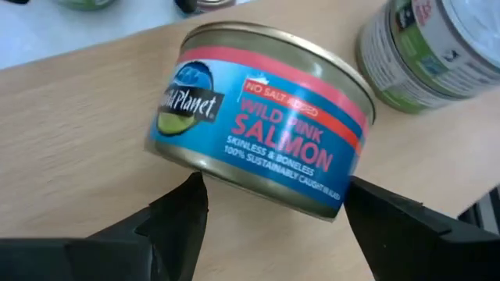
Distance from the claw tips to the green-labelled tin at pixel (445, 30) is estimated at 109 millimeters.
